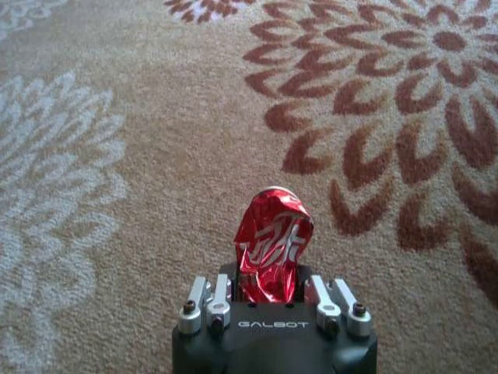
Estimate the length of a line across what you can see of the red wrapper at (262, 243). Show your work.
Actual size: about 4.6 cm
Edge pixels: (236, 236), (300, 254)
Size in pixels = sqrt((300 - 236)^2 + (254 - 236)^2) = 66 px
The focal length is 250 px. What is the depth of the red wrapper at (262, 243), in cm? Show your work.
Depth = focal length * actual size / size in pixels = 250 * 4.6 / 66 = 17.4 cm
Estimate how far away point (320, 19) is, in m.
0.412
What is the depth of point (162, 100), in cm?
35.3
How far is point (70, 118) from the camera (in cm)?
35.7
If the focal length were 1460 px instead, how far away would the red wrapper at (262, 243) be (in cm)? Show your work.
Depth = focal length * actual size / size in pixels = 1460 * 4.6 / 66 = 101.8 cm
